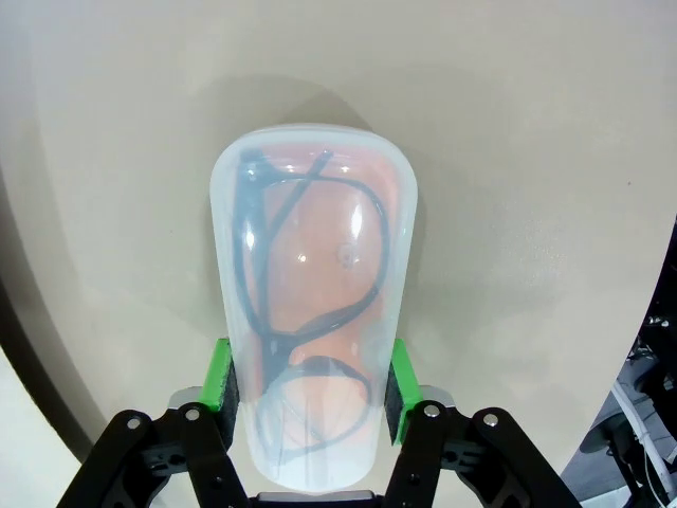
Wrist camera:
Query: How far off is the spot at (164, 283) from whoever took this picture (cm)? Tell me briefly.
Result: The spot at (164, 283) is at a depth of 15.1 centimeters.
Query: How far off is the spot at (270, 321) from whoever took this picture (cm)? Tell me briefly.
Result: The spot at (270, 321) is at a depth of 12.2 centimeters.
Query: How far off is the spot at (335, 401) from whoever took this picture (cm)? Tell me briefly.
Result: The spot at (335, 401) is at a depth of 13.4 centimeters.
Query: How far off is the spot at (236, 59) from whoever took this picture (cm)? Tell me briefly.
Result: The spot at (236, 59) is at a depth of 11.1 centimeters.
